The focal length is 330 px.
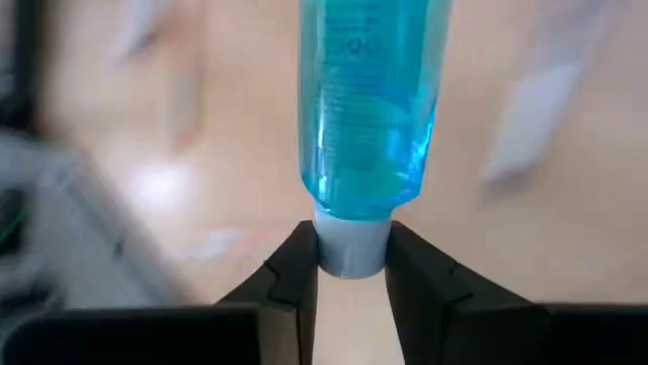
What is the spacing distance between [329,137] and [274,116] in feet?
0.598

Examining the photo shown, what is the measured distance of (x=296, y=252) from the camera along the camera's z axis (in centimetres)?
7.9

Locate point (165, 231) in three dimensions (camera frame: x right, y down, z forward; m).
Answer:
(-0.173, 0.057, 0.362)

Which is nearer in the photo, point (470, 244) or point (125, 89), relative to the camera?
point (470, 244)

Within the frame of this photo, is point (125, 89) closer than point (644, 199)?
No

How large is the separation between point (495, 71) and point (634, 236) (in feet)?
0.318

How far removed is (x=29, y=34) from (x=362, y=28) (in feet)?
1.764

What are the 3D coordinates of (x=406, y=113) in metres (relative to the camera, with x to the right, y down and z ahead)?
(0.018, -0.014, 0.070)

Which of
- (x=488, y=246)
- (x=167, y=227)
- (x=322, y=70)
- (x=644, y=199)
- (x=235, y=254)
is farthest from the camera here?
(x=167, y=227)

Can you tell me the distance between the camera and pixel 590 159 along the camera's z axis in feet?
0.490

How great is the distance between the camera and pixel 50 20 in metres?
0.404

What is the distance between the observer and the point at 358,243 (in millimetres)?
84

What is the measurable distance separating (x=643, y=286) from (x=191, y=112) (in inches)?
12.80

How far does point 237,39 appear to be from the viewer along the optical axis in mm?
256

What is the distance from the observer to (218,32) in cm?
26.7

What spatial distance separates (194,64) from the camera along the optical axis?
11.38 inches

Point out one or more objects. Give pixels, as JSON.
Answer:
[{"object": "see-through blue tube", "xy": [370, 101]}]

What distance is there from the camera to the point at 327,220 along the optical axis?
83 millimetres
